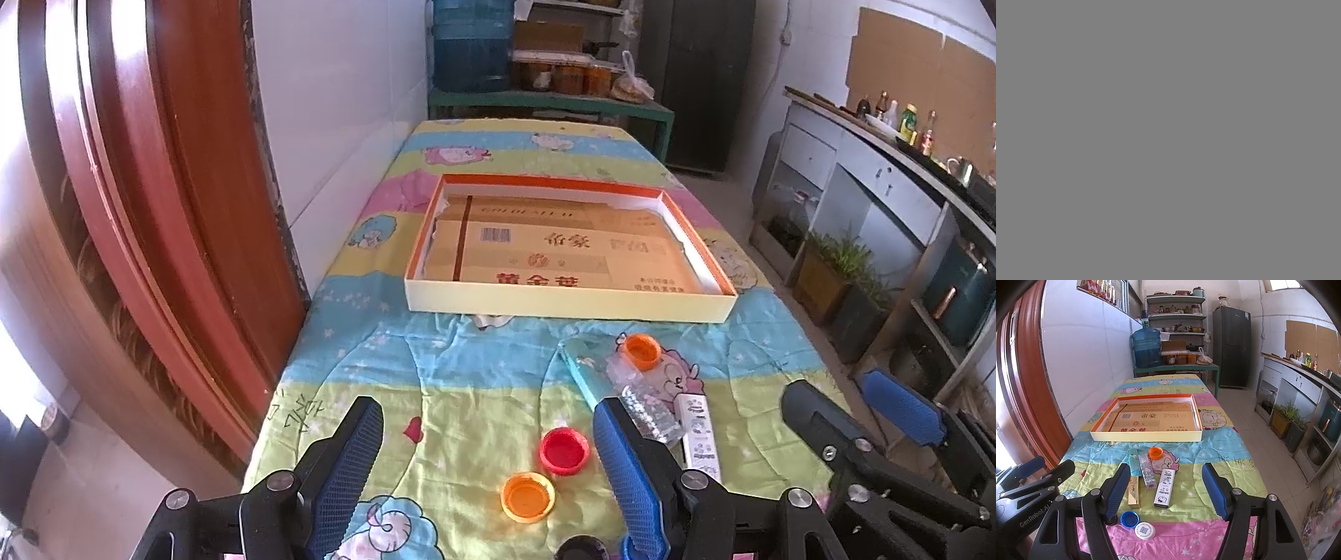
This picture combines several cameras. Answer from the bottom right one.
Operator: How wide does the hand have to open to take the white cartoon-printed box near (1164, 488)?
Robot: around 1.0 inches
